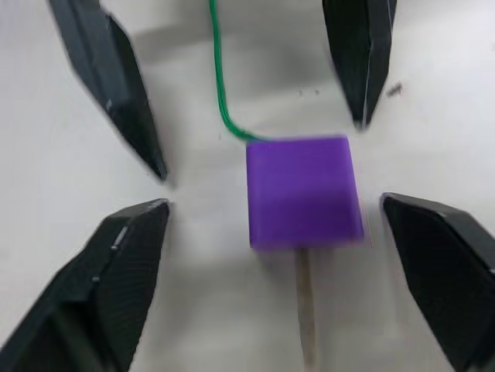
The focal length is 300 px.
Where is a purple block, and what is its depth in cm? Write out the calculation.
Location: (302, 182)
Edge pixels: (249, 196), (356, 190)
Span in pixels = √((356 − 249)² + (196 − 190)²) = 107 px
Real span ≈ 3.0 cm
Distance = focal length × real span ÷ span in pixels = 300 × 3.0 ÷ 107 = 8.4 cm
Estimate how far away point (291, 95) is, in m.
0.118
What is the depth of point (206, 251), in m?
0.101
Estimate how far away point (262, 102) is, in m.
0.118
